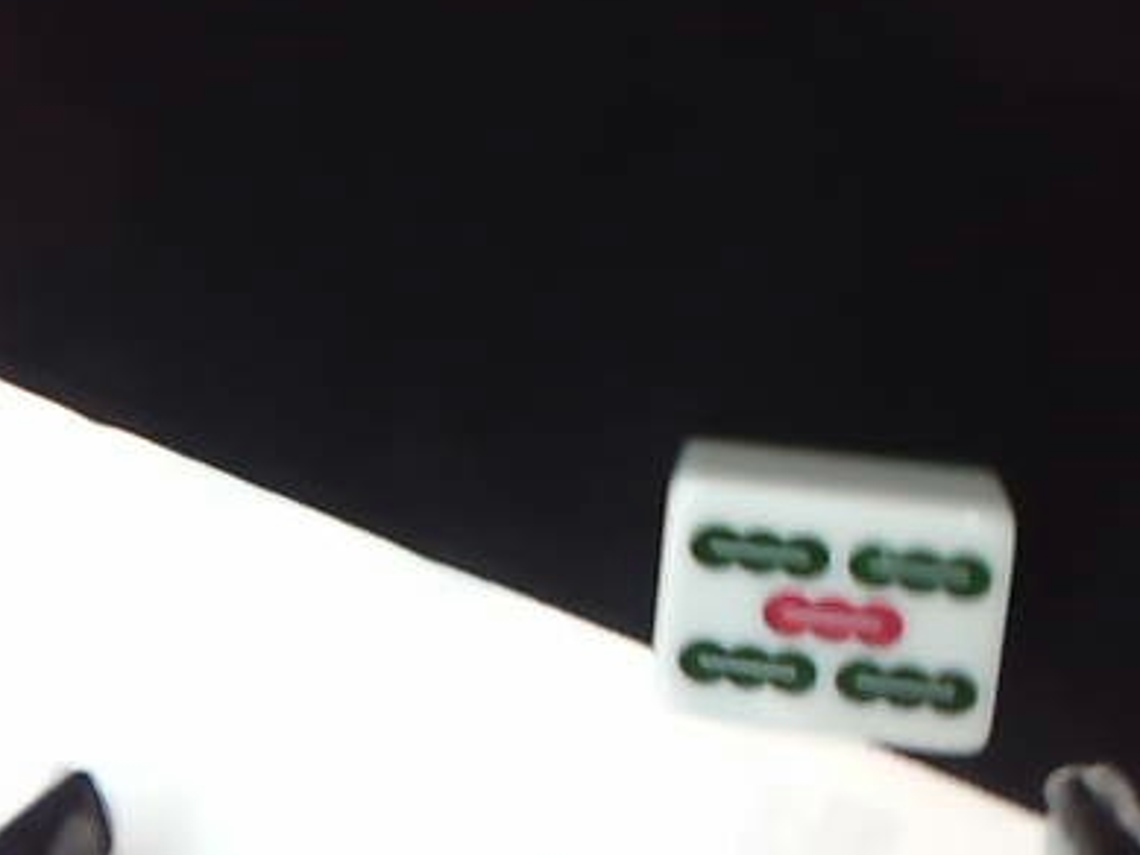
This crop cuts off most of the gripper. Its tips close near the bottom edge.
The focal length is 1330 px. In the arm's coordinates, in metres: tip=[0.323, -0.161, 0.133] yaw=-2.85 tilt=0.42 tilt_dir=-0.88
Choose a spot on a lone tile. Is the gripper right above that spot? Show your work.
Lone tile: pixel (836, 598)
Going straight down, the gripper lands at: (729, 521)
Offset right in the image ≈ 0.014 m
Offset up in the image ≈ -0.009 m
Image right, in the arm's axes = (cos(yaw), sin(yaw)) = (cos(-2.85), sin(-2.85)) = (-0.958, -0.287)
Image up, in the arm's axes = (-sin(yaw), cos(yaw)) = (0.287, -0.958)
Move = offset right × image right + offset up × image up = 0.014 × (-0.958, -0.287) + (-0.009) × (0.287, -0.958) = (-0.016, 0.005) m
Goal = tip + move = (0.323, -0.161) + (-0.016, 0.005) = (0.307, -0.156) m
Length of the move = √((-0.016)² + 0.005²) = 0.017 m
Lined up (within 0.02 m)? 0.017 < 0.02, so yes
